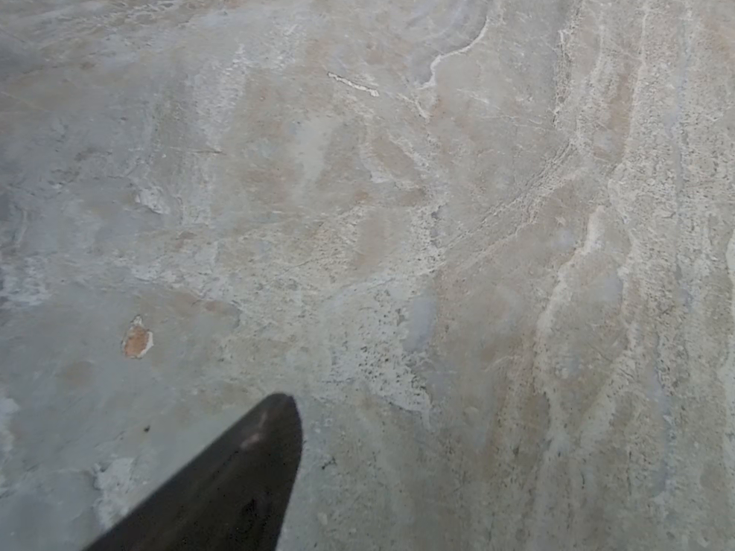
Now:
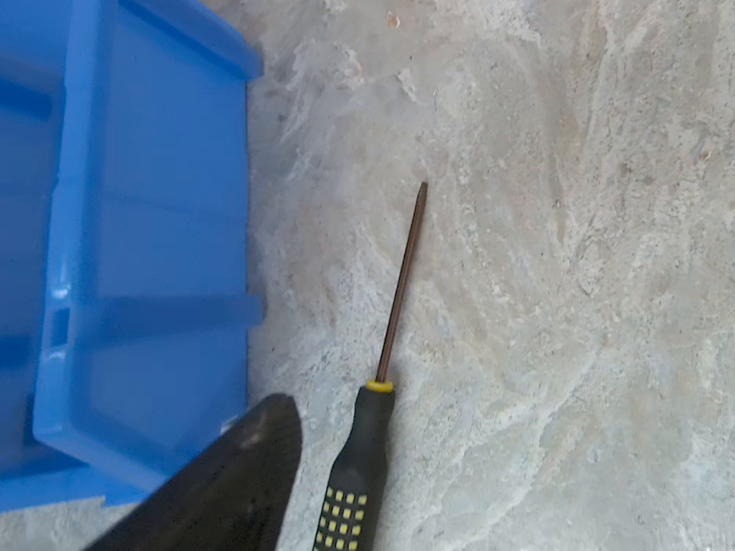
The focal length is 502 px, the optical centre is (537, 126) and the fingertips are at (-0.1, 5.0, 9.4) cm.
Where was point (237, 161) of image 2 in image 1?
out of view
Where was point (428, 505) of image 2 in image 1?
out of view
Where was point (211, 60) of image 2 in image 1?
out of view
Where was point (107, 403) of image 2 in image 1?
out of view
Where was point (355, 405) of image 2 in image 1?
out of view
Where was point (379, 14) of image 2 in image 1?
[113, 322]
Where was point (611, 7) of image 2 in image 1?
[555, 356]
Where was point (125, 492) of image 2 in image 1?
out of view
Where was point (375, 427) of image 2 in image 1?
out of view
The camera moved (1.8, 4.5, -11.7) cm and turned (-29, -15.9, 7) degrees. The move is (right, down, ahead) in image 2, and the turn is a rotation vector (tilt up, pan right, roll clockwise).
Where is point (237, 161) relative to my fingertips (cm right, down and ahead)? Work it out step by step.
In image 1: out of view, so can't triangulate
Depth ≈ 28.7 cm
Right of the camera = (x - centre x) × depth / focal length = (237 - 537) × 28.7 / 502 = -17.2 cm
Down from the camera = (y - centre y) × depth / focal length = (161 - 126) × 28.7 / 502 = 2.0 cm
Offset = (right, down, depth) - fingertips = (-17.2, 2.0, 28.7) - (-0.1, 5.0, 9.4) = (-17.1, -3.0, 19.3) cm
Between the fingers? no
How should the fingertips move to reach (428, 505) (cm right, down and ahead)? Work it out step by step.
In image 1: out of view, so can't triangulate
Depth ≈ 24.5 cm
Right of the camera ≈ -5.3 cm
Down from the camera ≈ 17.3 cm
Offset = (right, down, depth) - fingertips = (-5.3, 17.3, 24.5) - (-0.1, 5.0, 9.4) = (-5.2, 12.3, 15.1) cm
Between the fingers? no
